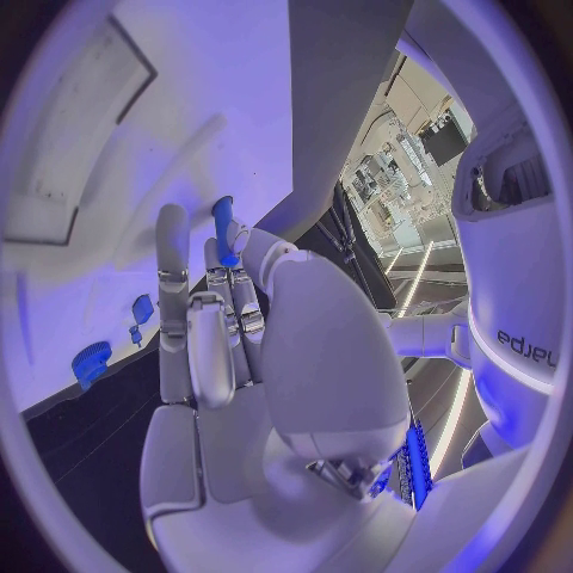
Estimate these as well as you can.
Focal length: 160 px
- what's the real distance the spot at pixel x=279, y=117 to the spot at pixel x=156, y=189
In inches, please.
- Around 3.7 inches, point to point.
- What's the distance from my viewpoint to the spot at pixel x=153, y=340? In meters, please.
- Close to 0.286 meters.
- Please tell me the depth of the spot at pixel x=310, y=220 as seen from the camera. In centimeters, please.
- Its depth is about 51.7 centimeters.
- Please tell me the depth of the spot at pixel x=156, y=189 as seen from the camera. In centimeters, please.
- 6.8 centimeters, roughly.
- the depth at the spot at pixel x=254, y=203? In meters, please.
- Somewhere near 0.177 meters.
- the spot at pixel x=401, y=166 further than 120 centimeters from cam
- yes
